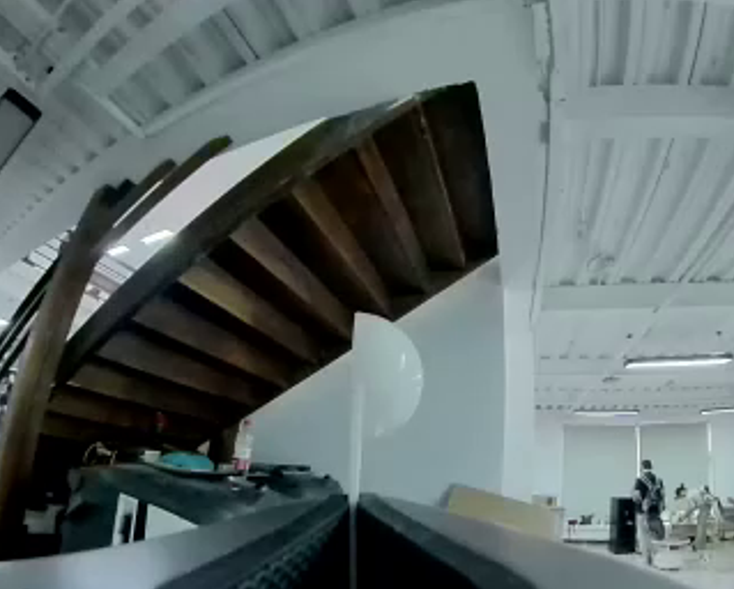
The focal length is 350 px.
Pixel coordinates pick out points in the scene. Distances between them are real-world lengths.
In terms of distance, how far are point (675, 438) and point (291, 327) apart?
216.76 inches

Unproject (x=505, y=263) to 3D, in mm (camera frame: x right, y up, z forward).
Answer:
(799, 188, 1956)

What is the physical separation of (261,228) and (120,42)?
862 millimetres

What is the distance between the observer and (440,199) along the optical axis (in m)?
1.591

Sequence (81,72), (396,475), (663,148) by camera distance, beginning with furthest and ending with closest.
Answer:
(396,475) > (663,148) > (81,72)

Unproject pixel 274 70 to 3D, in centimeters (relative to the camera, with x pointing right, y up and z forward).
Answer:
(-29.9, 75.2, 104.9)

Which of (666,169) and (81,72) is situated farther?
(666,169)

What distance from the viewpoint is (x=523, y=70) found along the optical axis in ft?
3.169

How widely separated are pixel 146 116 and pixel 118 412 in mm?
1625

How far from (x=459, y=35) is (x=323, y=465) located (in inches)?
83.85

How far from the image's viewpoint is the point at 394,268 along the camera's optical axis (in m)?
1.906

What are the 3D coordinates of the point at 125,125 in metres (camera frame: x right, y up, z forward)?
(-1.029, 0.753, 1.260)

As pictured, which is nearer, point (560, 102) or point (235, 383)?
point (560, 102)

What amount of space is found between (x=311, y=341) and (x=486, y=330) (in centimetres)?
105.7

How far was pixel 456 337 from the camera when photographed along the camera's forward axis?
6.641ft

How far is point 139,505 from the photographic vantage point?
29.03 inches

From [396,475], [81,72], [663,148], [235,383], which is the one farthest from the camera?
[235,383]

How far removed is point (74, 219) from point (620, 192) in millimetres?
3228

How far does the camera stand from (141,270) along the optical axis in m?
1.266

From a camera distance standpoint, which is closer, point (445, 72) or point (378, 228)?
point (445, 72)

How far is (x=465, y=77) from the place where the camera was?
1.022 meters

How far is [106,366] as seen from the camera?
1476 mm

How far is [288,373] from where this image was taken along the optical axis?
2.191 meters
